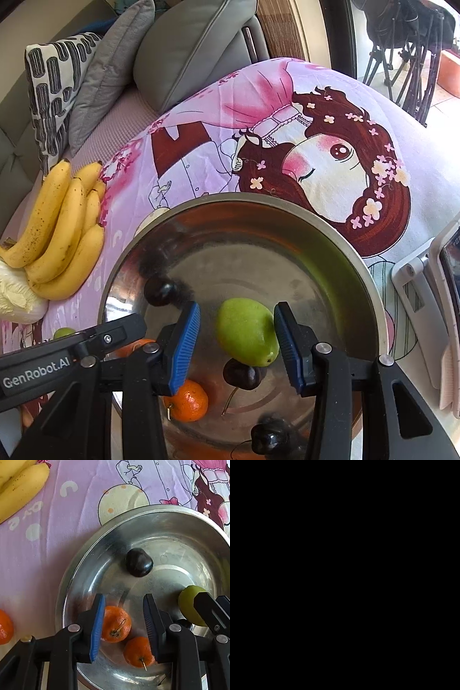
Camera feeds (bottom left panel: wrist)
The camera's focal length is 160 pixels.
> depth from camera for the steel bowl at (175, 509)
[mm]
The steel bowl at (175, 509) sits about 149 millimetres away.
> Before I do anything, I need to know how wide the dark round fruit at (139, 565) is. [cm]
3 centimetres, roughly.
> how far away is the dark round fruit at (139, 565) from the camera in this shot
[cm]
Maybe 15 centimetres.
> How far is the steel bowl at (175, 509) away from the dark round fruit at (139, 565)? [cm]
Somewhere around 7 centimetres.
